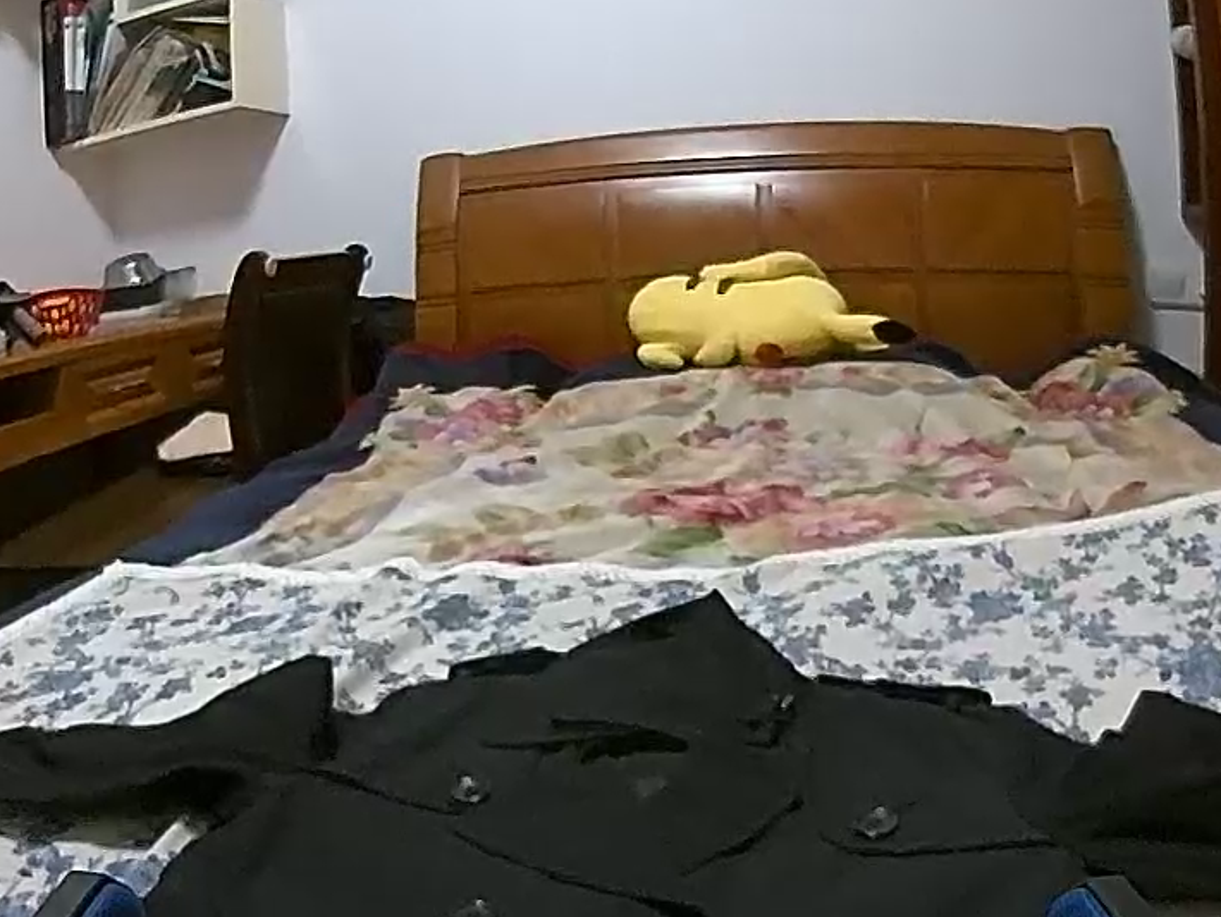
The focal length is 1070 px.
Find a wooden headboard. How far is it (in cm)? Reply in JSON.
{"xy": [779, 202], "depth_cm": 191.4}
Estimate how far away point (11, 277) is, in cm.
198.3
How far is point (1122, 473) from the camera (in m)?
1.092
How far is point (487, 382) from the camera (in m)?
1.853
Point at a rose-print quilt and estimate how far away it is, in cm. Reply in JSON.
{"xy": [779, 460], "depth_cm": 139.2}
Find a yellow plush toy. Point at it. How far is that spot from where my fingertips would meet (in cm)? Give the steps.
Where the fingertips would meet: pixel (612, 882), depth ≈ 12.9 cm
Yellow plush toy: pixel (754, 313), depth ≈ 179.5 cm
Forward = object depth - fingertip depth = 179.5 - 12.9 = 166.6 cm
Right of the fingertips ≈ 25.8 cm
Down from the fingertips ≈ -51.1 cm
Total distance = √(forward² + right² + down²) = √(166.6² + 25.8² + (-51.1)²) = 176.2 cm
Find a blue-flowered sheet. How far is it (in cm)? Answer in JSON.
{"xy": [1209, 615], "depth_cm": 68.3}
